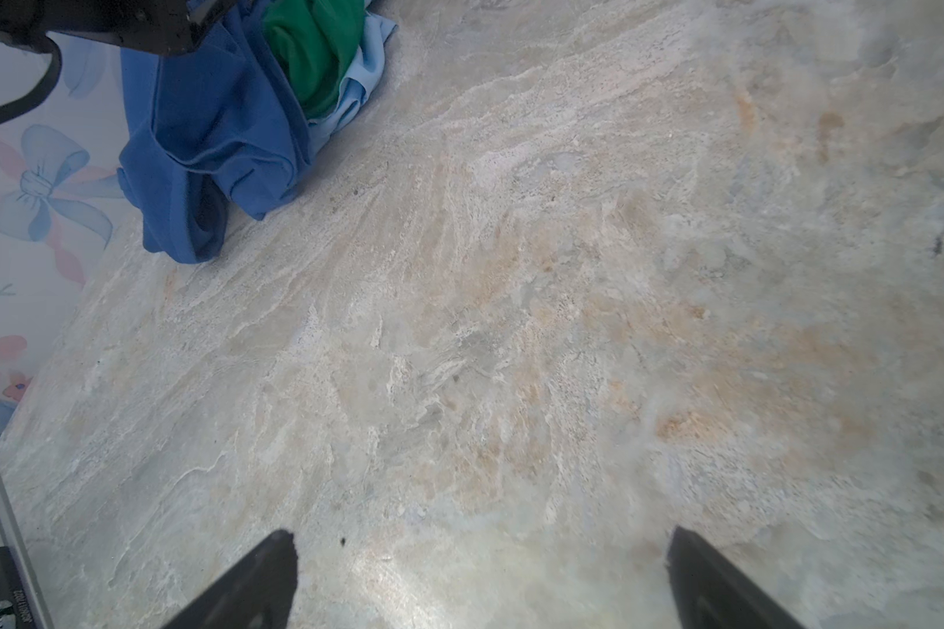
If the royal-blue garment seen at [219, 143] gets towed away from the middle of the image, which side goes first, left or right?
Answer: left
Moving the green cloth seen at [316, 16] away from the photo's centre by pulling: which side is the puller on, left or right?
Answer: left
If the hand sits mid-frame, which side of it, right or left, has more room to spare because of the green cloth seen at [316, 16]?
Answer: right
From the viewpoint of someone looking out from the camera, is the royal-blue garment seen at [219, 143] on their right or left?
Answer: left
